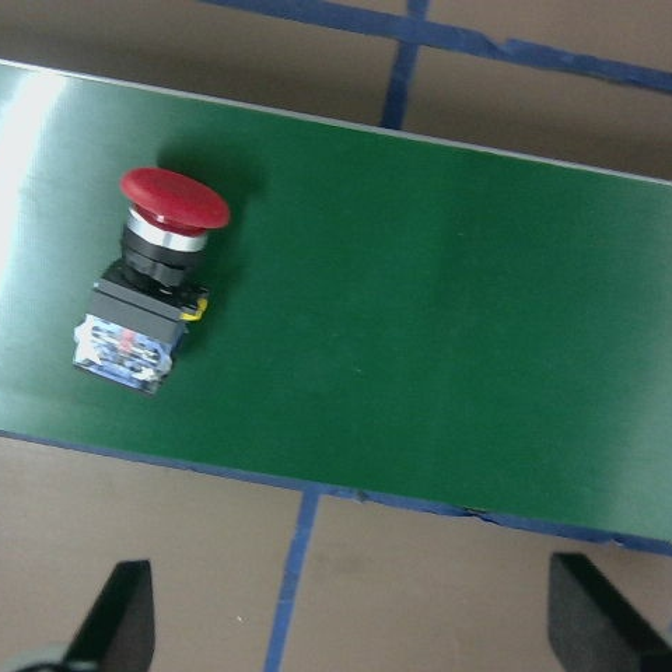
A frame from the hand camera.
With the gripper as reference, the red button at (178, 203) sits to the left.
According to the wrist camera, the red button at (178, 203) sits relative to the claw's center line at 0.10 m up.
The forward distance from the fingertips along the gripper's pointing direction to the red button at (178, 203) is 0.08 m.
